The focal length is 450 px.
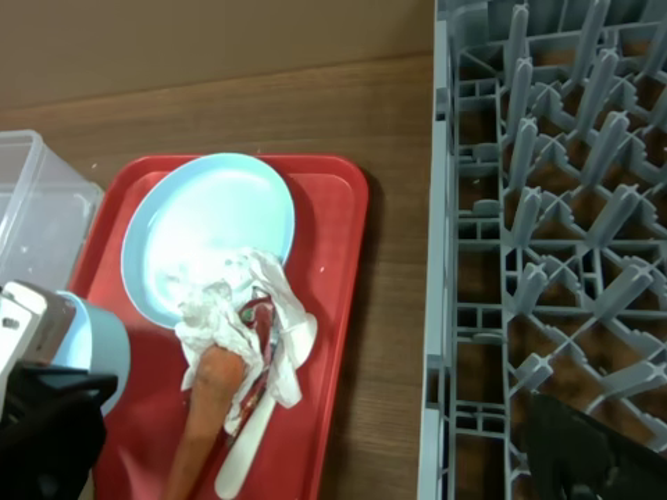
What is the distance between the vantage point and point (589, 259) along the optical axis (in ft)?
1.104

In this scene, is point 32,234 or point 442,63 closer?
point 442,63

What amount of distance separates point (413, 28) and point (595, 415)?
0.366 meters

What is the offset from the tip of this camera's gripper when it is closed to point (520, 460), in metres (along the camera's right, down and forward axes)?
(0.126, 0.102, 0.203)

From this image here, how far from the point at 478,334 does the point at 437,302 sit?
88 mm

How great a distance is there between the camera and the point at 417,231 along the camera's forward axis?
395 millimetres

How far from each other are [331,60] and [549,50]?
213mm

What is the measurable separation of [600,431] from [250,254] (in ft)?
1.139

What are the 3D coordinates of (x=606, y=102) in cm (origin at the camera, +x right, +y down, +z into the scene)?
(22.2, -12.1, 37.7)

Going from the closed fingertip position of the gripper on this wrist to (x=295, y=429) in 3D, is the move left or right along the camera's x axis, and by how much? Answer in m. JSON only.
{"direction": "left", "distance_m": 0.025}

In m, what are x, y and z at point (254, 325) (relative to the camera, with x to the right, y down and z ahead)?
(-0.062, 0.060, 0.353)

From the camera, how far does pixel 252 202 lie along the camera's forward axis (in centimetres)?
44.2

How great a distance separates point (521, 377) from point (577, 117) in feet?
0.705

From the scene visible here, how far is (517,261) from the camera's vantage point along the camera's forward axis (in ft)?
1.137

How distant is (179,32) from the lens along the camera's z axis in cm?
47.5

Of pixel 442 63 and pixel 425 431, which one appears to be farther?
pixel 442 63

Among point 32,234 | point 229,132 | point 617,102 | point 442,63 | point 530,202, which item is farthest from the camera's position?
point 229,132

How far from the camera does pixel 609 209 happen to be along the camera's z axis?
305 millimetres

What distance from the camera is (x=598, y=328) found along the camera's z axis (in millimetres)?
328

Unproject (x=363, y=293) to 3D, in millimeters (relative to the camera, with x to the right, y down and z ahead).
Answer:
(25, 37, 386)

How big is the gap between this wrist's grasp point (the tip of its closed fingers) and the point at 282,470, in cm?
28.5

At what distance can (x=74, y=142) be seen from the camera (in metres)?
0.565

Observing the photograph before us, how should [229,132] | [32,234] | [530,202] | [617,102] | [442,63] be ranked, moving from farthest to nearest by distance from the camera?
[229,132] > [32,234] > [617,102] > [442,63] > [530,202]

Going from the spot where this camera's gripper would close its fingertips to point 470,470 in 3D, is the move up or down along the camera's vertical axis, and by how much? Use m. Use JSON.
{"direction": "down", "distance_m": 0.117}

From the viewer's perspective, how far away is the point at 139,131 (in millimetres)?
540

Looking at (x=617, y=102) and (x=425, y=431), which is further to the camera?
(x=617, y=102)

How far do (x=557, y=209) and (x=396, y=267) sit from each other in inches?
5.11
